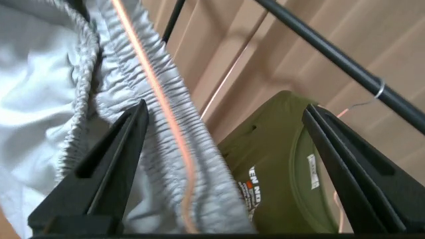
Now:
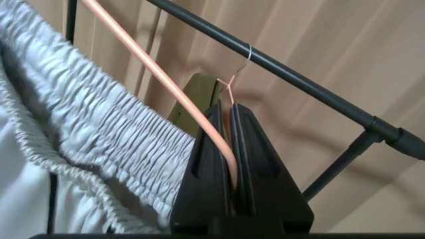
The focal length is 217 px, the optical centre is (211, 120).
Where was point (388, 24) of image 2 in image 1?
out of view
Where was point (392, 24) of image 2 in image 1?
out of view
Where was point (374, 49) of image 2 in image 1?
out of view
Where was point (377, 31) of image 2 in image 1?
out of view
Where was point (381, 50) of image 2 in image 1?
out of view
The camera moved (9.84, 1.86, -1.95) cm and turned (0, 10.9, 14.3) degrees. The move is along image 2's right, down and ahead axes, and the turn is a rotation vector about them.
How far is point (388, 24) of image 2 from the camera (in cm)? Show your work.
In image 1: out of view, so can't triangulate
Depth by eye ≈ 41.0 cm
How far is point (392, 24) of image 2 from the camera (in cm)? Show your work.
In image 1: out of view, so can't triangulate
Depth by eye ≈ 40.8 cm
